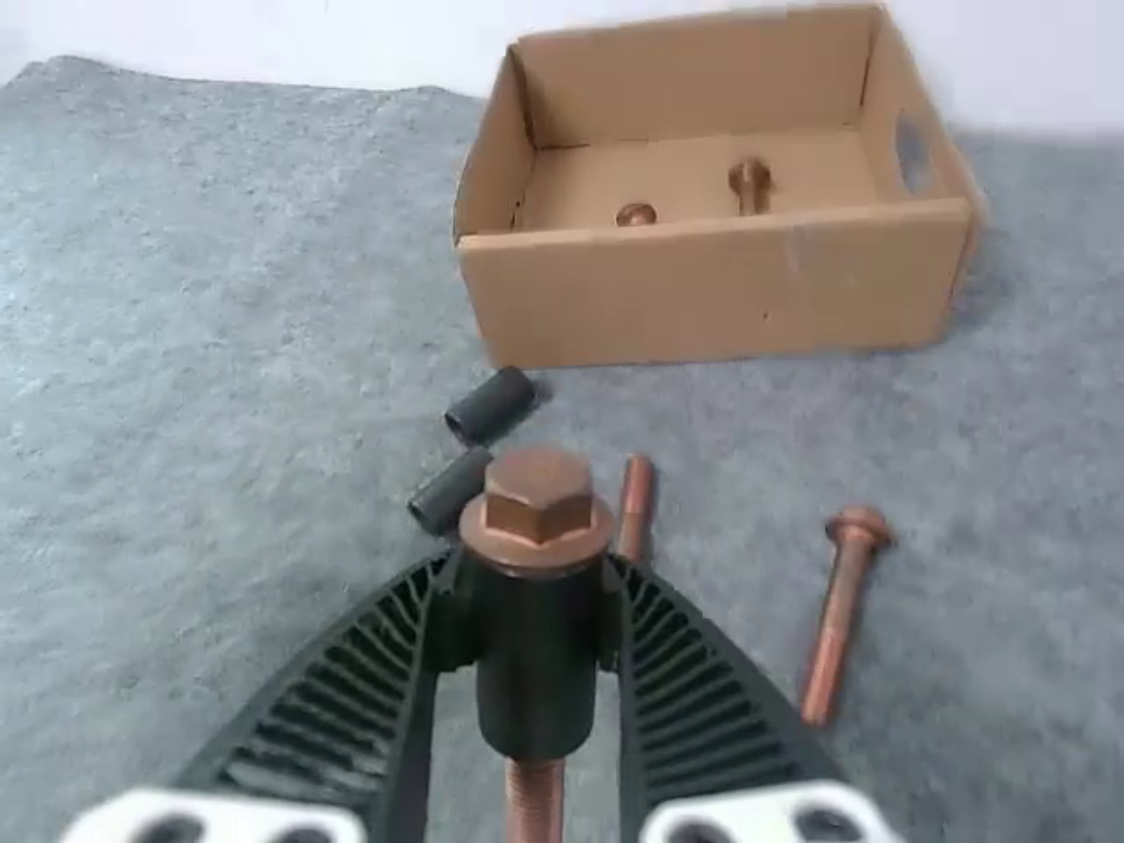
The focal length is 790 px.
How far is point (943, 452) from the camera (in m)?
0.289
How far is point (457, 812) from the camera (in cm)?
23.2
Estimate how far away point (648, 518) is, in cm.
28.8
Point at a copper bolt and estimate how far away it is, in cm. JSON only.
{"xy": [861, 534], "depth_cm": 25.8}
